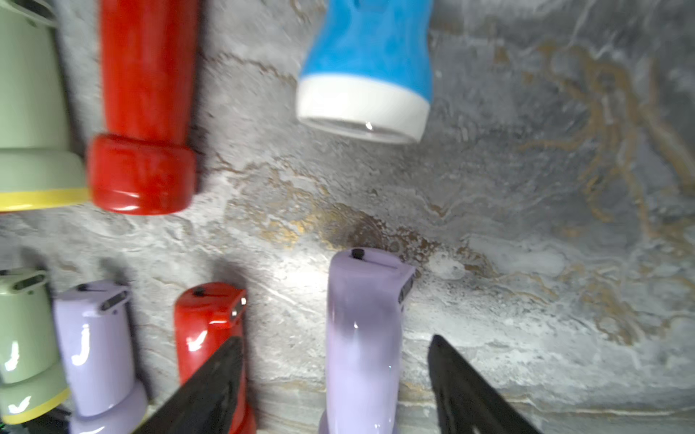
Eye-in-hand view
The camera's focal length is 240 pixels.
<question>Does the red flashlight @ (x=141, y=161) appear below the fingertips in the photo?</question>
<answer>no</answer>
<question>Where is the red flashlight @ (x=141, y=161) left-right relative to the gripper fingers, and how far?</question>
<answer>9.9 centimeters left</answer>
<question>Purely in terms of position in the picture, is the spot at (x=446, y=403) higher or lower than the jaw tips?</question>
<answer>lower</answer>
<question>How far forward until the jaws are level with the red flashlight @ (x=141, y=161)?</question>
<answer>5.6 centimeters</answer>
